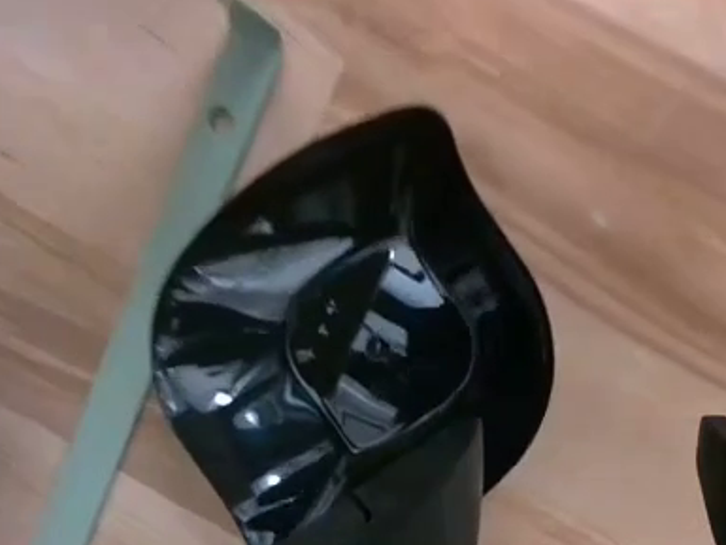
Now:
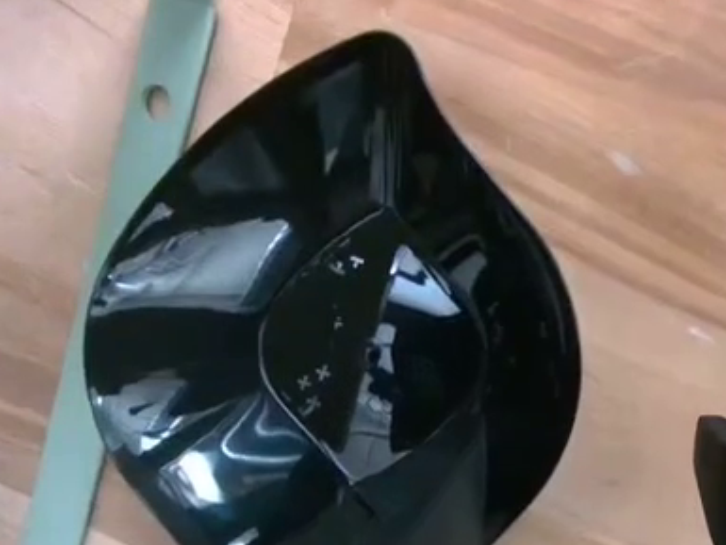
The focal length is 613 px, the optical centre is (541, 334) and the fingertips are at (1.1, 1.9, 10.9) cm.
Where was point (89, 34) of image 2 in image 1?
[167, 55]
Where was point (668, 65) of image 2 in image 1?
[642, 147]
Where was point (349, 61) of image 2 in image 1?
[397, 125]
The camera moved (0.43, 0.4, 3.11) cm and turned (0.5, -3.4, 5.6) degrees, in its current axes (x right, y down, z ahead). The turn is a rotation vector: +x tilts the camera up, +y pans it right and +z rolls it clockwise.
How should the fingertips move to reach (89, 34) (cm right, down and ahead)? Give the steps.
In image 1: (167, 55)
Lens distortion: small
Corrected for the turn = (167, 55) rotated by (-0.5, 3.4, -5.6) degrees = (193, 105)
Shift in x = 193 - 89 = 104 px
Pixels from centre = 193 - 541 = -348 px
Depth = (focal length × move right - pixels from centre × move ahead) / shift = (613 × 0.43 - (-348) × 3.11) / 104 = (263.59 - (-1082.28)) / 104 = 1345.87 / 104 = 12.9 cm
Right of the camera ≈ -9.7 cm
Down from the camera ≈ -6.4 cm
Offset = (right, down, depth) - fingertips = (-9.7, -6.4, 12.9) - (1.1, 1.9, 10.9) = (-10.8, -8.3, 2.0) cm
Would closing now pinch that exact spot? no
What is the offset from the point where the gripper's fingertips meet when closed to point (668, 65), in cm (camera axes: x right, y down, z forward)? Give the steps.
In image 1: (642, 147)
Lens distortion: small
Corrected for the turn = (642, 147) rotated by (-0.5, 3.4, -5.6) degrees = (661, 140)
Shift in y = 140 - 65 = 75 px
Pixels from centre = 140 - 334 = -194 px
Depth = (focal length × move down - pixels from centre × move ahead) / shift = (613 × 0.4 - (-194) × 3.11) / 75 = (245.2 - (-603.34)) / 75 = 848.54 / 75 = 11.3 cm
Right of the camera = (x - centre x) × depth / focal length = (668 - 541) × 11.3 / 613 = 2.3 cm
Down from the camera = (y - centre y) × depth / focal length = (65 - 334) × 11.3 / 613 = -5.0 cm
Offset = (right, down, depth) - fingertips = (2.3, -5.0, 11.3) - (1.1, 1.9, 10.9) = (1.2, -6.9, 0.4) cm
Would closing now pinch that exact spot? no
